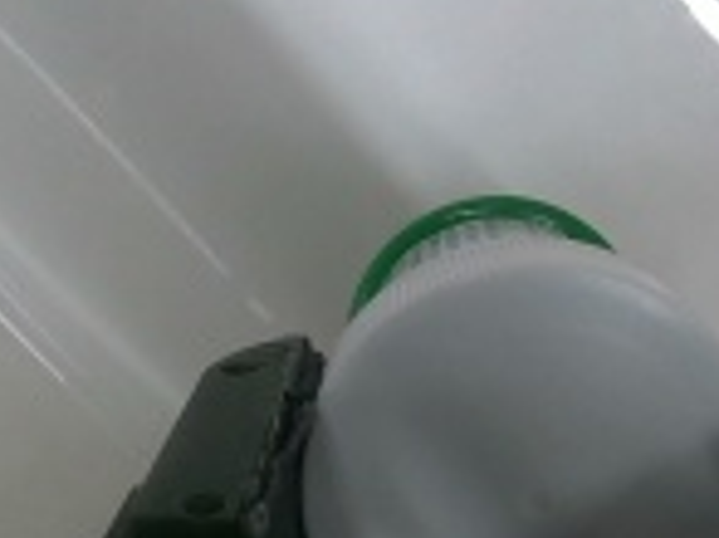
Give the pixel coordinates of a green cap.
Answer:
(481, 232)

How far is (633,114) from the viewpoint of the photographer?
16.3 cm

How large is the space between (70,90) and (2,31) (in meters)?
0.013

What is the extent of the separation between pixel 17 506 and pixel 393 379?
0.097m

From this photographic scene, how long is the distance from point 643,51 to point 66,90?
0.292 ft

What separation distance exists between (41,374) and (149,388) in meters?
0.018

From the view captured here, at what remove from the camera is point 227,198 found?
173 mm

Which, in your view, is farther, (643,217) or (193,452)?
(643,217)

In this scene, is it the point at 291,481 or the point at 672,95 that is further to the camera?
the point at 672,95

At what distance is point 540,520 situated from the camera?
86 millimetres

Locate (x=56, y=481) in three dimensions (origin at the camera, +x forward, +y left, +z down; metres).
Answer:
(0.175, 0.049, 0.035)

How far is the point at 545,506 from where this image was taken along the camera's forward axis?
0.281 ft

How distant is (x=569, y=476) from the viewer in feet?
0.281

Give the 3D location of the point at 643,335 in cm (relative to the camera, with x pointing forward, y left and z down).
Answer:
(8.6, -2.3, 0.5)

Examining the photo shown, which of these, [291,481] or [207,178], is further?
[207,178]

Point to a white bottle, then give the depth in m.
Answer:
(530, 501), 0.086 m

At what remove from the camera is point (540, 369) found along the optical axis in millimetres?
86

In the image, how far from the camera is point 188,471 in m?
0.080

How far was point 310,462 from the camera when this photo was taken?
90 millimetres
